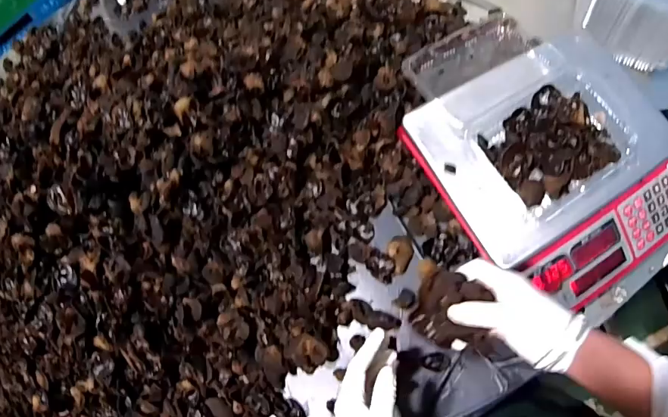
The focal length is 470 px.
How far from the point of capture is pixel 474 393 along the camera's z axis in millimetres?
520

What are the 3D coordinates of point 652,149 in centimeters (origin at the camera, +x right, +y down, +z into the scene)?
(38.2, -6.5, 46.7)

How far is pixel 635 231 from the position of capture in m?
0.489

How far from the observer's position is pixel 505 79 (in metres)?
0.509

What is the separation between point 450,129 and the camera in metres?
0.517

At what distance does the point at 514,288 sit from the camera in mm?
386

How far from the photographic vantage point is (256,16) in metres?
0.716

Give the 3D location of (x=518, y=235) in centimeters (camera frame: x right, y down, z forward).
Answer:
(20.3, 3.3, 49.1)

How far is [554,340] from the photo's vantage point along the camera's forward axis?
355 millimetres

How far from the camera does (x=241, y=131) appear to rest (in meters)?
0.596

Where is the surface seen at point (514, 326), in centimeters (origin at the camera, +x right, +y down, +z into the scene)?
(15.2, 10.7, 37.7)

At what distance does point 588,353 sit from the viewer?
35.0 centimetres
